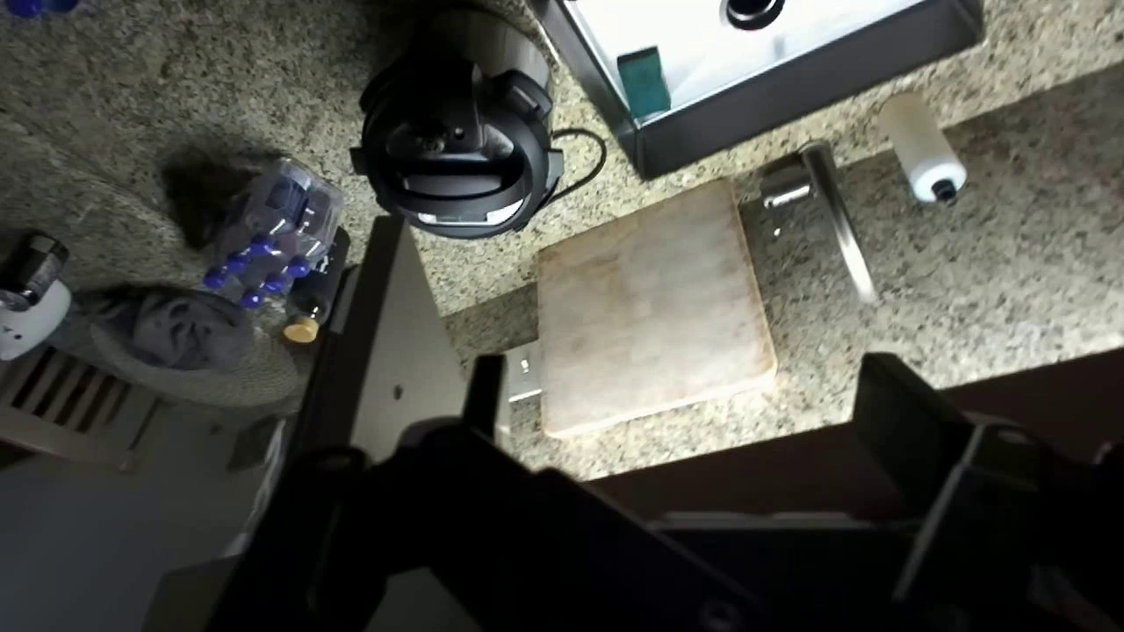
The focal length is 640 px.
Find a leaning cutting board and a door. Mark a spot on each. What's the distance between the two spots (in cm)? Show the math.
Leaning cutting board: pixel (651, 307), depth ≈ 101.6 cm
Door: pixel (409, 338), depth ≈ 35.7 cm
Offset across the image ≈ 22.3 cm
Depth offset = 101.6 − 35.7 = 65.9 cm
Distance = √(offset across the image² + depth offset²) = √(22.3² + 65.9²) = 69.6 cm
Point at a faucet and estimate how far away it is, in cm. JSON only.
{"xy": [839, 219], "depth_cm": 73.0}
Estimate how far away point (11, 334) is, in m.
1.036
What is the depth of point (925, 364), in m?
0.830
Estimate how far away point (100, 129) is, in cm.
96.2
